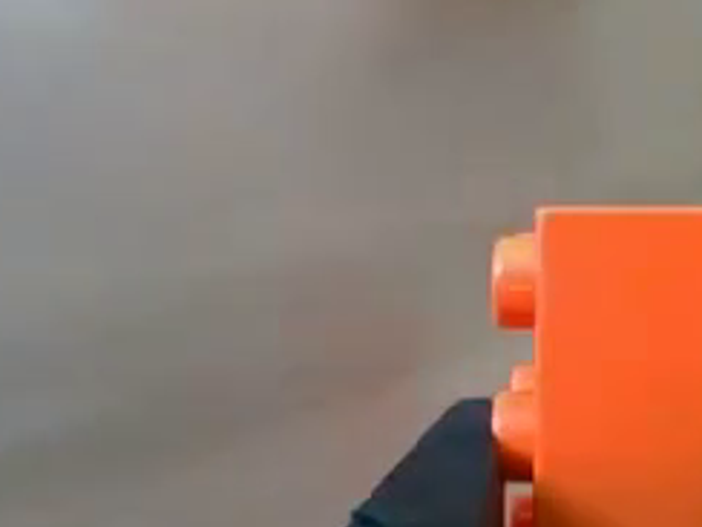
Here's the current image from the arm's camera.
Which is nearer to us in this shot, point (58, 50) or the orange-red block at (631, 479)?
orange-red block at (631, 479)
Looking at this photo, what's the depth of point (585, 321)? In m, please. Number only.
0.084
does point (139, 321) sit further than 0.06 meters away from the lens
Yes
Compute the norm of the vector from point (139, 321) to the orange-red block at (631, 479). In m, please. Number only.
0.089
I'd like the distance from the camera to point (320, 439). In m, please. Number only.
0.153
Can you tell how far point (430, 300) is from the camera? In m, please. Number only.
0.160
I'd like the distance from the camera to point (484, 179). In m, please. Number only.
0.165
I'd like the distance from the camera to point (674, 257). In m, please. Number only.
0.082
